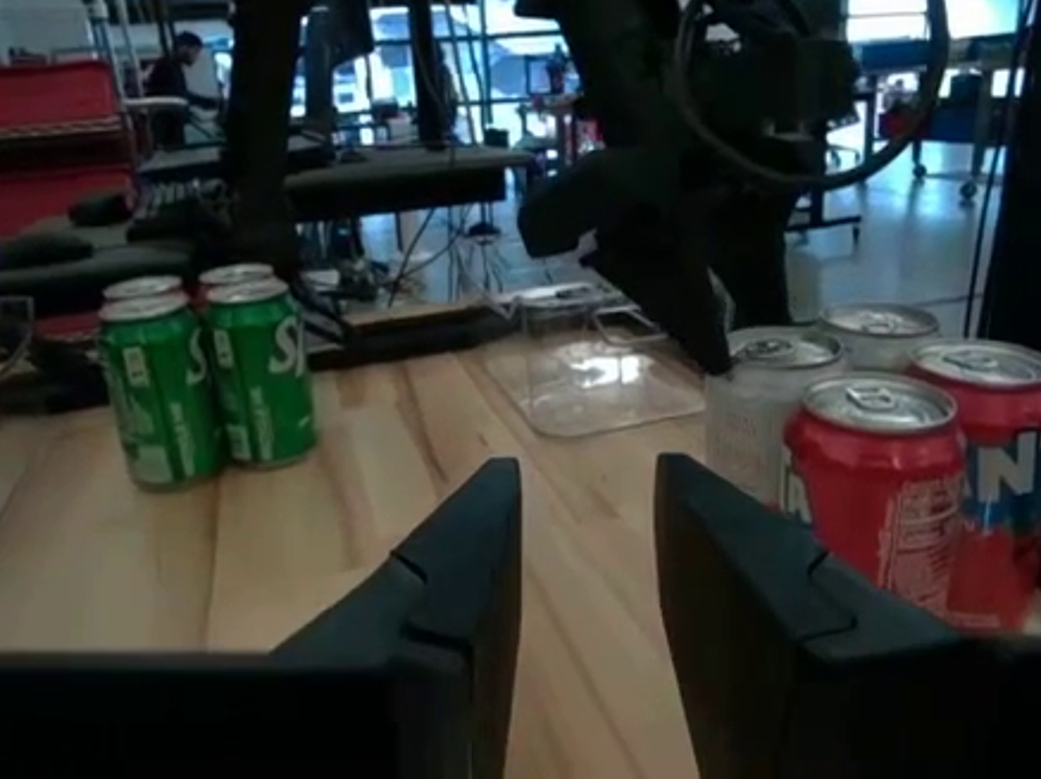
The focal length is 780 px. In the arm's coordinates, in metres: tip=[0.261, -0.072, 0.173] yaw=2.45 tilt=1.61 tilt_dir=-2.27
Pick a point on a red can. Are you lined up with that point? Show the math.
Red can: at (873, 434)
Going straight down, the gripper lands: below the picture
Offset right in the picture: about 0.121 m
Offset up in the picture: about 0.158 m
Picture right, in the arm's axes = (cos(yaw), sin(yaw)) = (cos(2.45), sin(2.45)) = (-0.770, 0.638)
Picture up, in the arm's axes = (-sin(yaw), cos(yaw)) = (-0.638, -0.770)
Move = offset right * picture right + offset up * picture up = 0.121 * (-0.770, 0.638) + 0.158 * (-0.638, -0.770) = (-0.194, -0.044) m
Target = tip + move = (0.261, -0.072) + (-0.194, -0.044) = (0.067, -0.116) m
Distance to move = sqrt((-0.194)^2 + (-0.044)^2) = 0.199 m
Lined up (within 0.02 m)? 0.199 >= 0.02, so no
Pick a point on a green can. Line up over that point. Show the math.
Green can: at (263, 382)
Going straight down, the gripper lands: below the picture
Offset right in the picture: about -0.175 m
Offset up in the picture: about 0.385 m
Picture right, in the arm's axes = (cos(yaw), sin(yaw)) = (cos(2.45), sin(2.45)) = (-0.770, 0.638)
Picture up, in the arm's axes = (-sin(yaw), cos(yaw)) = (-0.638, -0.770)
Move = offset right * picture right + offset up * picture up = -0.175 * (-0.770, 0.638) + 0.385 * (-0.638, -0.770) = (-0.111, -0.408) m
Target = tip + move = (0.261, -0.072) + (-0.111, -0.408) = (0.150, -0.480) m
Distance to move = sqrt((-0.111)^2 + (-0.408)^2) = 0.423 m
Lined up to begin with (within 0.02 m)? 0.423 >= 0.02, so no
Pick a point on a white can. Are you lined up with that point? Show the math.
White can: at (787, 358)
Going straight down, the gripper lands: below the picture
Offset right in the picture: about 0.114 m
Offset up in the picture: about 0.226 m
Picture right, in the arm's axes = (cos(yaw), sin(yaw)) = (cos(2.45), sin(2.45)) = (-0.770, 0.638)
Picture up, in the arm's axes = (-sin(yaw), cos(yaw)) = (-0.638, -0.770)
Move = offset right * picture right + offset up * picture up = 0.114 * (-0.770, 0.638) + 0.226 * (-0.638, -0.770) = (-0.232, -0.101) m
Target = tip + move = (0.261, -0.072) + (-0.232, -0.101) = (0.029, -0.173) m
Distance to move = sqrt((-0.232)^2 + (-0.101)^2) = 0.253 m
Lined up (within 0.02 m)? 0.253 >= 0.02, so no
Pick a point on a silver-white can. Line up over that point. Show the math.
Silver-white can: at (882, 329)
Going straight down, the gripper lands: below the picture
Offset right in the picture: about 0.170 m
Offset up in the picture: about 0.257 m
Picture right, in the arm's axes = (cos(yaw), sin(yaw)) = (cos(2.45), sin(2.45)) = (-0.770, 0.638)
Picture up, in the arm's axes = (-sin(yaw), cos(yaw)) = (-0.638, -0.770)
Move = offset right * picture right + offset up * picture up = 0.170 * (-0.770, 0.638) + 0.257 * (-0.638, -0.770) = (-0.295, -0.089) m
Target = tip + move = (0.261, -0.072) + (-0.295, -0.089) = (-0.034, -0.161) m
Distance to move = sqrt((-0.295)^2 + (-0.089)^2) = 0.308 m
Lined up to begin with (within 0.02 m)? 0.308 >= 0.02, so no
